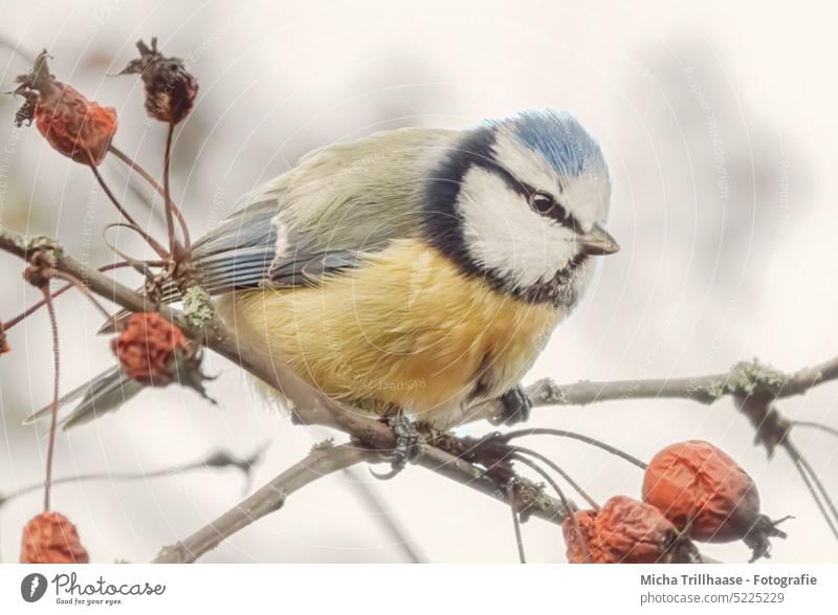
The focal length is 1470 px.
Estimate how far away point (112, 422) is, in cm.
24.0
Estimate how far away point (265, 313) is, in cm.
23.3
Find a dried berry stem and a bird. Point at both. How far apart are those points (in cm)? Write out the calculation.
Dried berry stem: pixel (56, 391), depth: about 22.6 cm
Bird: pixel (409, 264), depth: about 23.1 cm
Offset in the image plane: about 5.8 cm
Depth offset = 23.1 - 22.6 = 0.5 cm
Distance = sqrt(offset in the image plane^2 + depth offset^2) = sqrt(5.8^2 + 0.5^2) = 5.8 cm
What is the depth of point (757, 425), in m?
0.248
